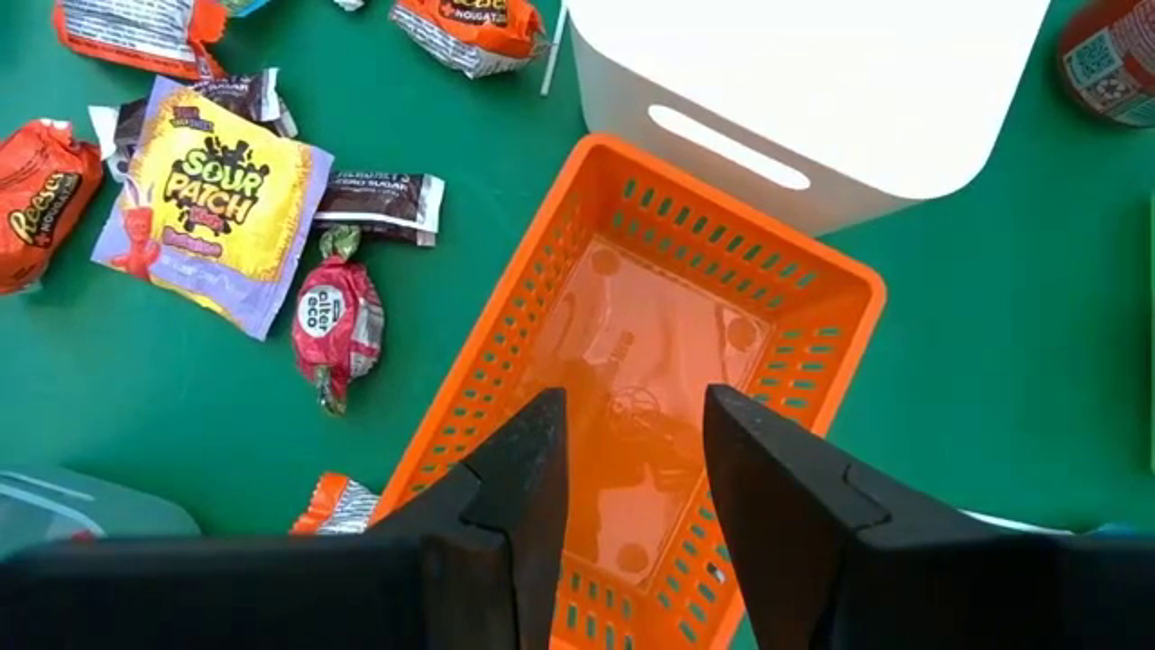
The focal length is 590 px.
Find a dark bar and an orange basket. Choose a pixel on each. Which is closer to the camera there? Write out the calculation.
Dark bar: at (381, 195), depth ~ 23.6 cm
Orange basket: at (794, 271), depth ~ 20.6 cm
Depths: 20.6 < 23.6
Answer: orange basket
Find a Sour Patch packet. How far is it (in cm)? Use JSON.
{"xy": [208, 203], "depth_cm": 22.8}
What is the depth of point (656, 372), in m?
0.240
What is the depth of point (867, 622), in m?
0.057
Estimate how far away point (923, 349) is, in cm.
24.7
